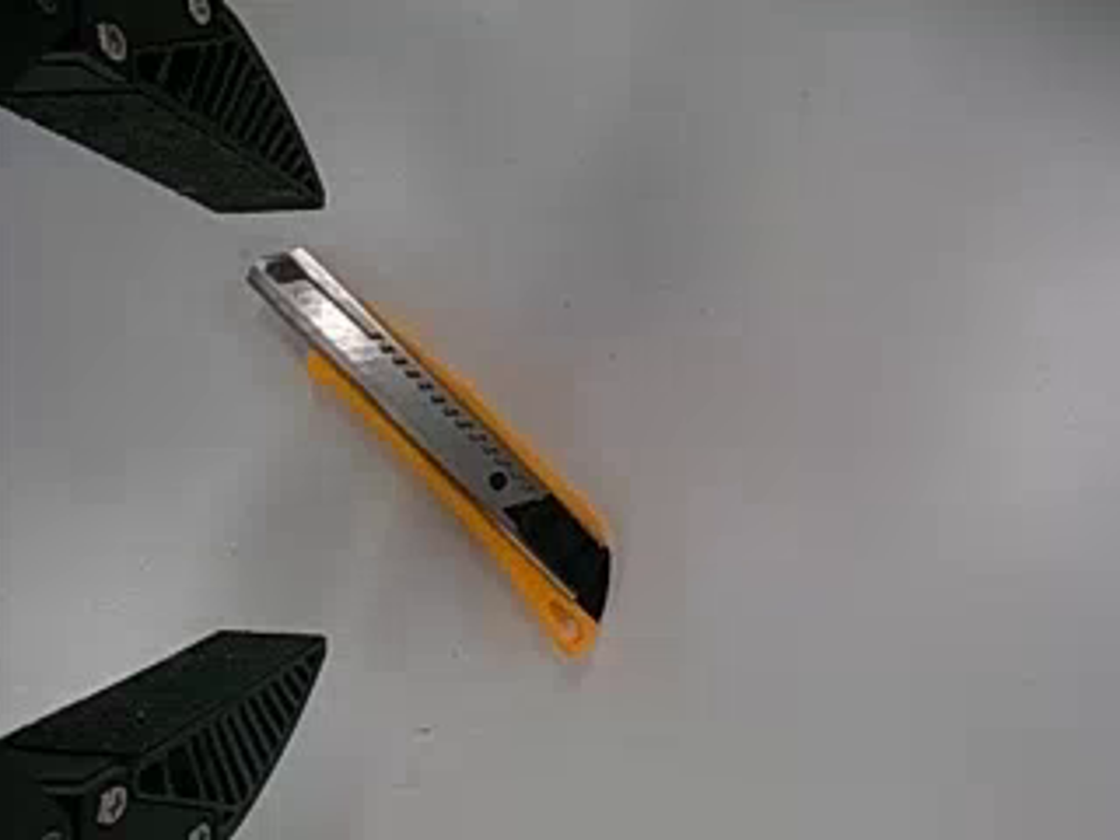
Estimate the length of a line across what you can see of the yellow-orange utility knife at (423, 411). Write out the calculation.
True span ≈ 14.8 cm
Edges: (283, 254), (603, 611)
Apparent span = √((603 - 283)² + (611 - 254)²) = 479 px
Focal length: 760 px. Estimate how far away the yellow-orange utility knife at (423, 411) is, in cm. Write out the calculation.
Distance = focal length × true span / apparent span = 760 × 14.8 / 479 = 23.5 cm
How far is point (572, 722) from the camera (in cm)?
23.9
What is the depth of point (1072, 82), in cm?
32.4
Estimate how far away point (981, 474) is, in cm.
28.3
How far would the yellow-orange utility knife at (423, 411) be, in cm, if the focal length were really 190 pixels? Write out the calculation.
Distance = focal length × true span / apparent span = 190 × 14.8 / 479 = 5.9 cm
